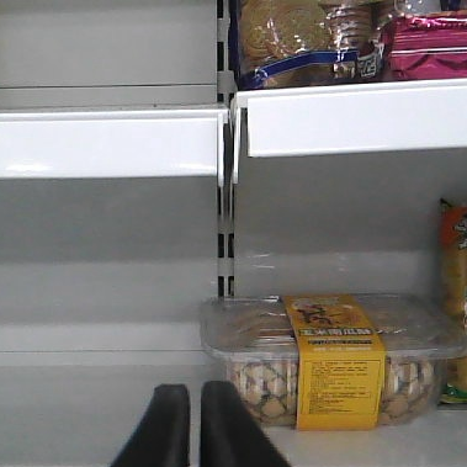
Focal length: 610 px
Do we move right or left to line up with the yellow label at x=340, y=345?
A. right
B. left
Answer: A.
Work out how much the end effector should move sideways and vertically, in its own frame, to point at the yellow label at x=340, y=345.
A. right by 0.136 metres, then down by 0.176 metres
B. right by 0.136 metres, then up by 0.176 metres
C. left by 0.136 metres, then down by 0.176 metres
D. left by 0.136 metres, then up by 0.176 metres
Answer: A.
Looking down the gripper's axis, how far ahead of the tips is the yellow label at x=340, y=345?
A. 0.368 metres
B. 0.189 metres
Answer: A.
